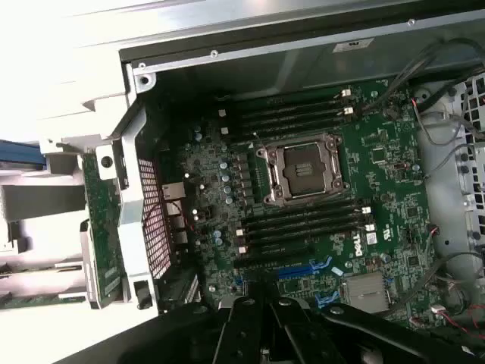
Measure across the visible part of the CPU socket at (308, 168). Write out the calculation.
True size ≈ 8.5 cm
Edge pixels: (268, 175), (339, 164)
Apparent size = √((339 − 268)² + (175 − 164)²) = 72 px
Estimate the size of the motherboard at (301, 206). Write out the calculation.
True size ≈ 30.4 cm
Edge pixels: (169, 224), (424, 190)
Apparent size = √((424 − 169)² + (224 − 190)²) = 257 px
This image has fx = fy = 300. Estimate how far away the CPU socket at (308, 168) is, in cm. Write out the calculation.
Depth = focal length × true size ÷ apparent size = 300 × 8.5 ÷ 72 = 35.4 cm
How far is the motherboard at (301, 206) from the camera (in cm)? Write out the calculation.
Depth = focal length × true size ÷ apparent size = 300 × 30.4 ÷ 257 = 35.5 cm
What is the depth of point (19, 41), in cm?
36.9
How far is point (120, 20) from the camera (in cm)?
37.0
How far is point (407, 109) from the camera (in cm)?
35.5
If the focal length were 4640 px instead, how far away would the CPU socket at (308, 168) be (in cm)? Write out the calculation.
Depth = focal length × true size ÷ apparent size = 4640 × 8.5 ÷ 72 = 547.8 cm
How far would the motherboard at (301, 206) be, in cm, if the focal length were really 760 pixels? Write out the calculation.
Depth = focal length × true size ÷ apparent size = 760 × 30.4 ÷ 257 = 89.9 cm
